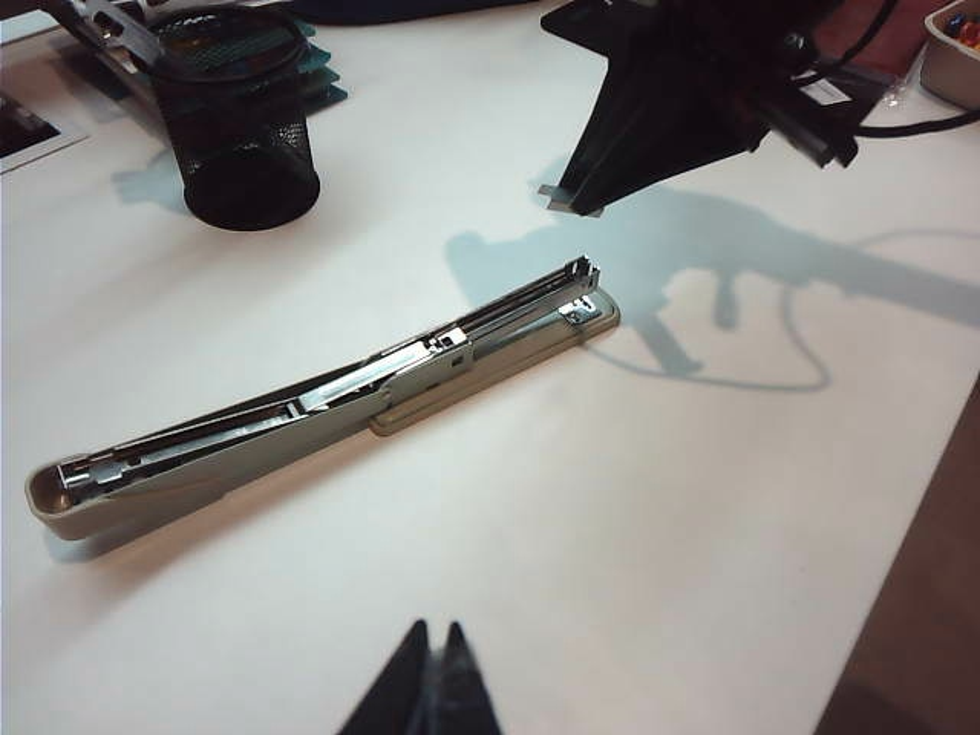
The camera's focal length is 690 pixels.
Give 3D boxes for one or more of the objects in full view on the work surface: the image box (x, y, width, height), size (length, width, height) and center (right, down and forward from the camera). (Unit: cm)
1. long beige stapler: [26, 256, 593, 283]; [28.4, 2.7, 4.3]; [-5.2, 0.9, 33.3] cm

